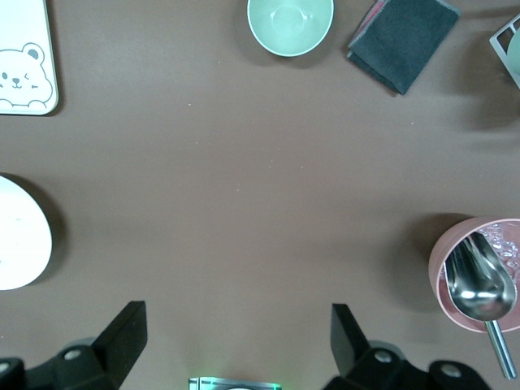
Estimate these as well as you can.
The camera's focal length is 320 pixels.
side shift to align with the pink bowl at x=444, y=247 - Right 301 millimeters
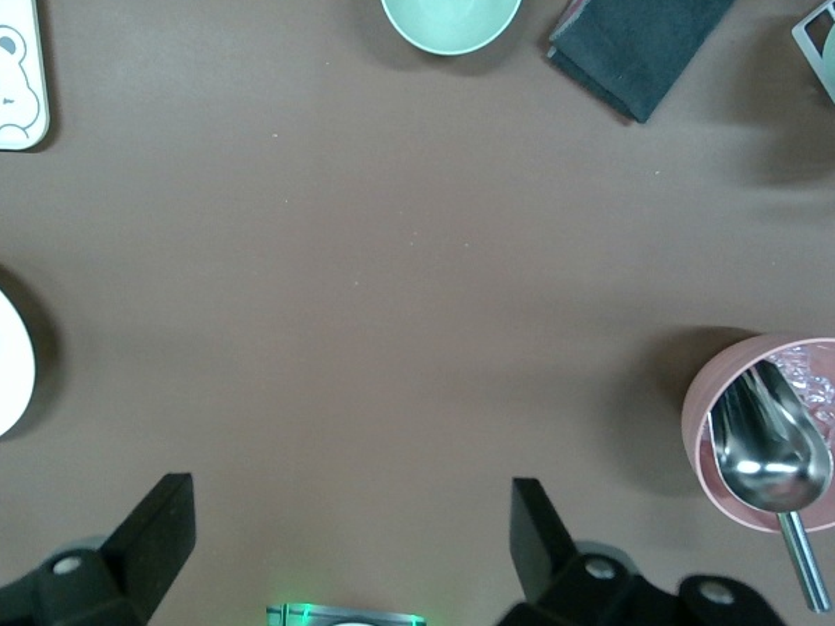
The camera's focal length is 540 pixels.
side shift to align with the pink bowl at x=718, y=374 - Right 312 millimeters
